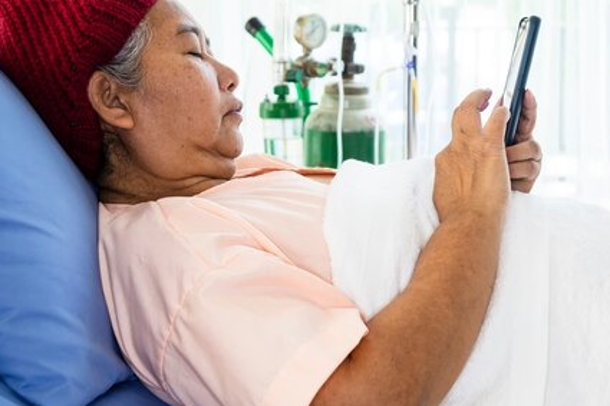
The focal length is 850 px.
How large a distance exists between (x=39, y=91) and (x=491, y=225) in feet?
2.01

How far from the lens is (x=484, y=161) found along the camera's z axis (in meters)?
1.05

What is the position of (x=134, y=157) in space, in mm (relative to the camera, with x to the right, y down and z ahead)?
(-242, -65, 1217)

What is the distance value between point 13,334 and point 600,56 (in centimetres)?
210

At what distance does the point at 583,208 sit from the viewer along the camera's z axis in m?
1.02

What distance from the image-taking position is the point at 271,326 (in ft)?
2.70

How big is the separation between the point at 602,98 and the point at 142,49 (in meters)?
1.73

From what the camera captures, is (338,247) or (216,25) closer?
(338,247)

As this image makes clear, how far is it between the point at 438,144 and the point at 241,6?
0.78 m

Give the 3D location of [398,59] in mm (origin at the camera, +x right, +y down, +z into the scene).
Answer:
(288, -442, 2603)

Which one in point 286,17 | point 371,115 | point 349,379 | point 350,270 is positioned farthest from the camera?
point 286,17

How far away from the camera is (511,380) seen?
0.87 meters

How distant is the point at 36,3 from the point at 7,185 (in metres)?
0.34

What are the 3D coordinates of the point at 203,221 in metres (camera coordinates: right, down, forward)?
(-0.12, 0.02, 0.97)

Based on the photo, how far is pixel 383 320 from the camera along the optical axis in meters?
0.86

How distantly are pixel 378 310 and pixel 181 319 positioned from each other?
0.71 ft

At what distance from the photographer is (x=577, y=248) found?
939mm

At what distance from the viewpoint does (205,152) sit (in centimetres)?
122

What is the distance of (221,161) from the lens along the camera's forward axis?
1231 mm

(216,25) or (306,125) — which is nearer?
(306,125)

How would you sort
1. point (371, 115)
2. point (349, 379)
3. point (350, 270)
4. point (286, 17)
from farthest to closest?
point (286, 17) > point (371, 115) > point (350, 270) > point (349, 379)

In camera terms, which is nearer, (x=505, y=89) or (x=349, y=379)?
(x=349, y=379)

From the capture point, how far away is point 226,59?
275 cm
